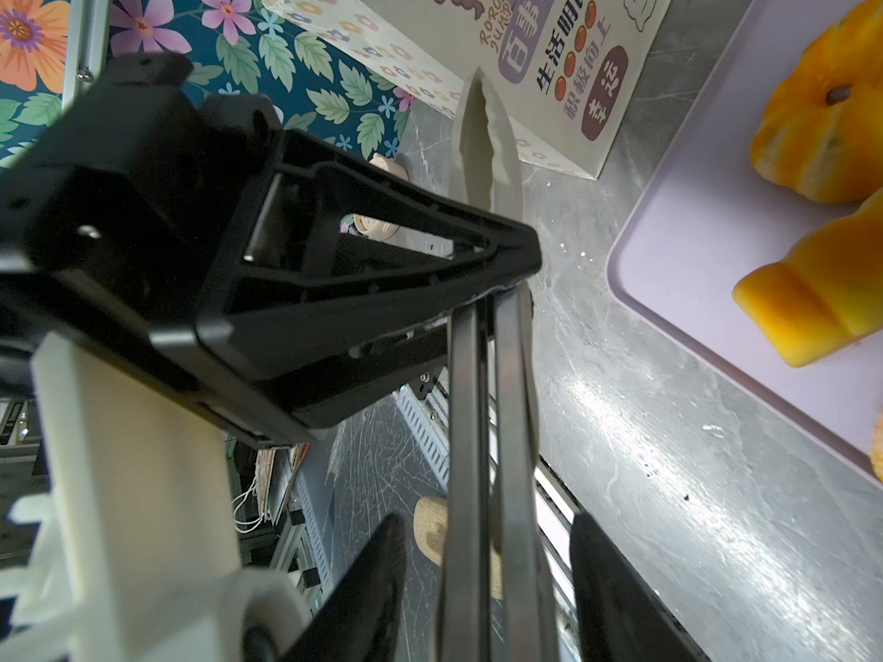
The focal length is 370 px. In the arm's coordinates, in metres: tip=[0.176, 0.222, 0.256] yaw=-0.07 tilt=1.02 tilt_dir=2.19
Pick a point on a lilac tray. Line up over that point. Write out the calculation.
Lilac tray: pixel (714, 224)
Spot straight below the gripper: (479, 531)
Offset right in the image ≈ 0.014 m
Offset up in the image ≈ 0.159 m
Image right, in the arm's axes = (cos(yaw), sin(yaw)) = (cos(-0.07), sin(-0.07)) = (0.998, -0.070)
Image up, in the arm's axes = (-sin(yaw), cos(yaw)) = (0.070, 0.998)
Move = offset right × image right + offset up × image up = 0.014 × (0.998, -0.070) + 0.159 × (0.070, 0.998) = (0.025, 0.158) m
Target = tip + move = (0.176, 0.222) + (0.025, 0.158) = (0.201, 0.380) m
Length of the move = √(0.025² + 0.158²) = 0.160 m
Lined up before moving (within 0.02 m)? 0.160 ≥ 0.02, so no
